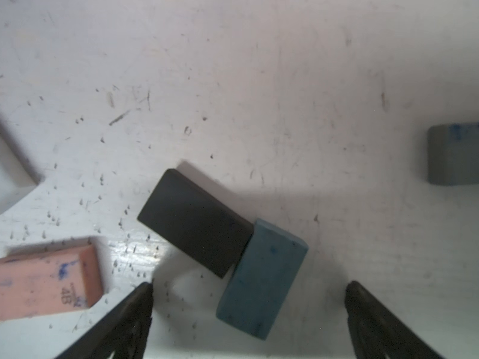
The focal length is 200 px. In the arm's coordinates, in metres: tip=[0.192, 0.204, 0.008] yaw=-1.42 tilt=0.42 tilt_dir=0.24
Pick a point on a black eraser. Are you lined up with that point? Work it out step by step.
Black eraser: pixel (194, 221)
Going straight down, the gripper lands at: (250, 293)
Error right in the image ≈ -0.024 m
Error up in the image ≈ 0.033 m
Image right, in the arm's axes = (cos(yaw), sin(yaw)) = (cos(-1.42), sin(-1.42)) = (0.150, -0.989)
Image up, in the arm's axes = (-sin(yaw), cos(yaw)) = (0.989, 0.150)
Move = error right × image right + error up × image up = -0.024 × (0.150, -0.989) + 0.033 × (0.989, 0.150) = (0.029, 0.029) m
Goal = tip + move = (0.192, 0.204) + (0.029, 0.029) = (0.221, 0.233) m
Length of the move = √(0.029² + 0.029²) = 0.041 m
Lined up (within 0.02 m)? 0.041 ≥ 0.02, so no
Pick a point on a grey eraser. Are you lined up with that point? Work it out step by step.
Grey eraser: pixel (478, 155)
Going straight down, the gripper lands at: (250, 293)
Error right in the image ≈ 0.096 m
Error up in the image ≈ 0.059 m
Image right, in the arm's axes = (cos(yaw), sin(yaw)) = (cos(-1.42), sin(-1.42)) = (0.150, -0.989)
Image up, in the arm's axes = (-sin(yaw), cos(yaw)) = (0.989, 0.150)
Move = error right × image right + error up × image up = 0.096 × (0.150, -0.989) + 0.059 × (0.989, 0.150) = (0.073, -0.086) m
Goal = tip + move = (0.192, 0.204) + (0.073, -0.086) = (0.265, 0.118) m
Length of the move = √(0.073² + (-0.086)²) = 0.113 m
Lined up (within 0.02 m)? 0.113 ≥ 0.02, so no
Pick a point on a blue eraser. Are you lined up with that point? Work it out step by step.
Blue eraser: pixel (259, 280)
Going straight down, the gripper lands at: (250, 293)
Error right in the image ≈ 0.004 m
Error up in the image ≈ 0.009 m
Image right, in the arm's axes = (cos(yaw), sin(yaw)) = (cos(-1.42), sin(-1.42)) = (0.150, -0.989)
Image up, in the arm's axes = (-sin(yaw), cos(yaw)) = (0.989, 0.150)
Move = error right × image right + error up × image up = 0.004 × (0.150, -0.989) + 0.009 × (0.989, 0.150) = (0.010, -0.003) m
Goal = tip + move = (0.192, 0.204) + (0.010, -0.003) = (0.202, 0.201) m
Length of the move = √(0.010² + (-0.003)²) = 0.010 m
Lined up (within 0.02 m)? 0.010 < 0.02, so yes
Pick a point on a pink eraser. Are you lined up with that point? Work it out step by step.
Pink eraser: pixel (38, 286)
Going straight down, the gripper lands at: (250, 293)
Error right in the image ≈ -0.091 m
Error up in the image ≈ 0.006 m
Image right, in the arm's axes = (cos(yaw), sin(yaw)) = (cos(-1.42), sin(-1.42)) = (0.150, -0.989)
Image up, in the arm's axes = (-sin(yaw), cos(yaw)) = (0.989, 0.150)
Move = error right × image right + error up × image up = -0.091 × (0.150, -0.989) + 0.006 × (0.989, 0.150) = (-0.008, 0.091) m
Goal = tip + move = (0.192, 0.204) + (-0.008, 0.091) = (0.184, 0.295) m
Length of the move = √((-0.008)² + 0.091²) = 0.091 m
Lined up (within 0.02 m)? 0.091 ≥ 0.02, so no
